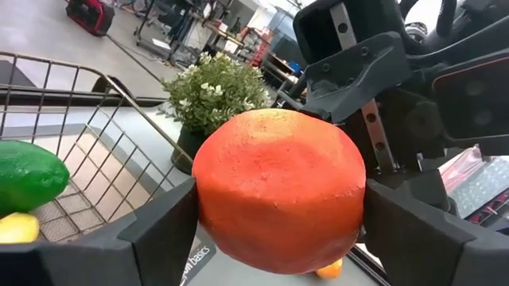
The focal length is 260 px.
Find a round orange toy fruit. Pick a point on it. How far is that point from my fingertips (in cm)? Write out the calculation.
Where the fingertips would meet: pixel (280, 190), depth ≈ 11.0 cm
Round orange toy fruit: pixel (277, 191), depth ≈ 8.5 cm
Ahead = object depth - fingertip depth = 8.5 - 11.0 = -2.5 cm
Right of the fingertips ≈ -0.3 cm
Down from the fingertips ≈ -0.4 cm
Straight-line distance = sqrt(ahead^2 + right^2 + down^2) = sqrt((-2.5)^2 + (-0.3)^2 + (-0.4)^2) = 2.5 cm
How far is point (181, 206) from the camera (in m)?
0.08
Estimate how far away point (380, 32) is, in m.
0.16
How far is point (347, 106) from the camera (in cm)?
12.2
